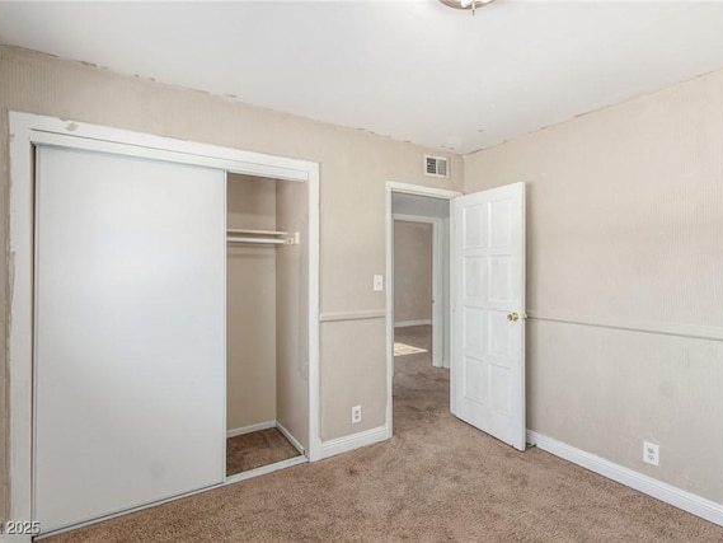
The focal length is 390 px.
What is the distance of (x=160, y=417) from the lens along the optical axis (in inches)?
90.1

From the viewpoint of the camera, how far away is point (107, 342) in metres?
2.14

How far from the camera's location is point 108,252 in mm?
2146

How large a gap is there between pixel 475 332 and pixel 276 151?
2.12 metres

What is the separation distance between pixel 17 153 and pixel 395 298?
745 centimetres

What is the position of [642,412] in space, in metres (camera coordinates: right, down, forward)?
(1.71, 0.86, 2.29)

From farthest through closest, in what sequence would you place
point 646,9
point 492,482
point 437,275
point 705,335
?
point 437,275 → point 492,482 → point 705,335 → point 646,9

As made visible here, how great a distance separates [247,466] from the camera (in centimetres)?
268

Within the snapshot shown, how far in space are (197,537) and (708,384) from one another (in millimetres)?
2788

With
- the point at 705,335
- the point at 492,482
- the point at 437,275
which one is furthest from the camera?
the point at 437,275

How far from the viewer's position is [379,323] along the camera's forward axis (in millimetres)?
3034

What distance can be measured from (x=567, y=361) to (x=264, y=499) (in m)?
2.19

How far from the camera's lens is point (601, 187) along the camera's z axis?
98.2 inches

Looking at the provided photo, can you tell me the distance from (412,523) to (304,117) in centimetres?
257

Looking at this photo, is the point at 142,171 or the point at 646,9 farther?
the point at 142,171

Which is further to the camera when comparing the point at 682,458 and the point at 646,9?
the point at 682,458

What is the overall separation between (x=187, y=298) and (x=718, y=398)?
118 inches

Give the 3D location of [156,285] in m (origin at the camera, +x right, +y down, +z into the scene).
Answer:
(-1.17, 0.08, 2.27)

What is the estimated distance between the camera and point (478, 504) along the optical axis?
2184mm

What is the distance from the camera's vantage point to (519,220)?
281cm

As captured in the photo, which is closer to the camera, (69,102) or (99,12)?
(99,12)

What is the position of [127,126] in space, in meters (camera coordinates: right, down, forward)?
(-1.27, -0.79, 2.16)

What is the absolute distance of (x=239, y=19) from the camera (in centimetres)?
167
